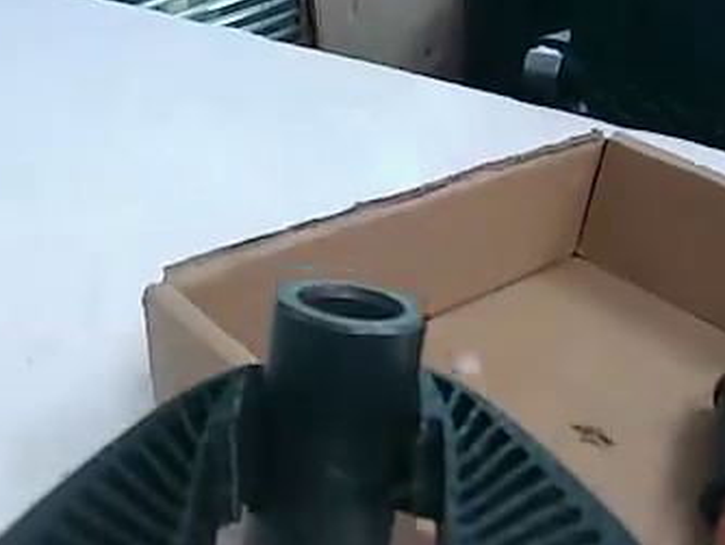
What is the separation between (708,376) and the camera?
24.0 cm

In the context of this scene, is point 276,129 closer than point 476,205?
No

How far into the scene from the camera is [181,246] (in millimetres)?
307

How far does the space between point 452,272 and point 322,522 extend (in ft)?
0.467

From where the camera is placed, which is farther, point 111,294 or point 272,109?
point 272,109

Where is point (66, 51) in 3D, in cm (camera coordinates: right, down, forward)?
(-14.0, -10.5, 46.2)

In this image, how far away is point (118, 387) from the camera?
24.5 cm

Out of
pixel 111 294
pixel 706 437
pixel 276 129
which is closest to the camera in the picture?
pixel 706 437

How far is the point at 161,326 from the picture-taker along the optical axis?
186mm

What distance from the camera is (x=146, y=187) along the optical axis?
13.50 inches

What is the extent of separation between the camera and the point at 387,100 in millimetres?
421

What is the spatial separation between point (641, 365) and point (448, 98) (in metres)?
0.208

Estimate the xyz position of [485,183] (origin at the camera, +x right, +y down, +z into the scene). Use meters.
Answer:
(0.031, -0.023, 0.247)

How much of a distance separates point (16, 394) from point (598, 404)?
141 mm

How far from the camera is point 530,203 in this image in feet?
0.861

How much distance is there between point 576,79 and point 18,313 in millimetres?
489

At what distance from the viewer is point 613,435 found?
221 mm
